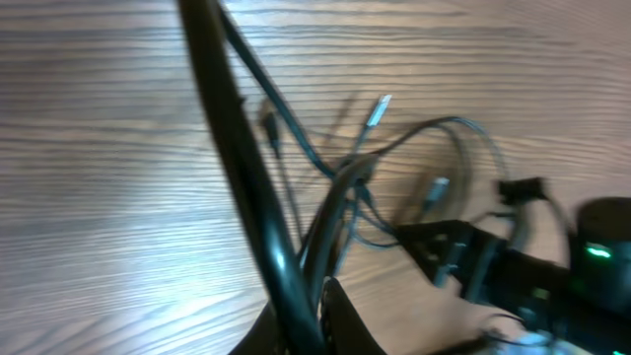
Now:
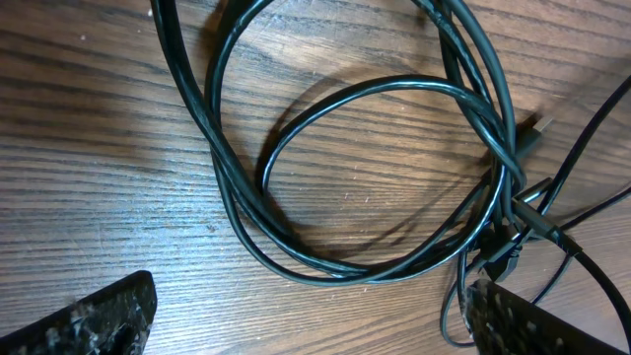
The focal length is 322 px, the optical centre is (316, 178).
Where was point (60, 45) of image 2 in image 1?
[167, 146]
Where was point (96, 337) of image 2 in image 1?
on the gripper
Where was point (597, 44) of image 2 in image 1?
[418, 103]
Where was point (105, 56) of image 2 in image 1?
[182, 147]
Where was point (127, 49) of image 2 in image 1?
[190, 143]
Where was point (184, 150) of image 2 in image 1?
[213, 181]
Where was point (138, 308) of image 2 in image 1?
on the gripper
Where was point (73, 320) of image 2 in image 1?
on the gripper
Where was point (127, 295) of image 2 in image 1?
on the gripper
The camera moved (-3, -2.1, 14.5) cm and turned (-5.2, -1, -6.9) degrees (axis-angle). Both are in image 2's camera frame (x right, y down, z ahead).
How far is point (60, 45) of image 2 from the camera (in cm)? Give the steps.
Match in image 1: (167, 146)
Lens distortion: small
Corrected for the turn = (167, 146) rotated by (5.2, 1, 6.9) degrees = (178, 99)
Shift in x = 178 − 60 = 118 px
Pixels from centre = 178 − 316 = -138 px
Depth = (focal length × move right − pixels from centre × move ahead) / shift = (322 × (-3) − (-138) × 14.5) / 118 = (-966 − (-2001)) / 118 = 1035 / 118 = 8.8 cm
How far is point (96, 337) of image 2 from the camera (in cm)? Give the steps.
Match in image 1: it moves with the camera, so can't triangulate
Depth ≈ 7.0 cm
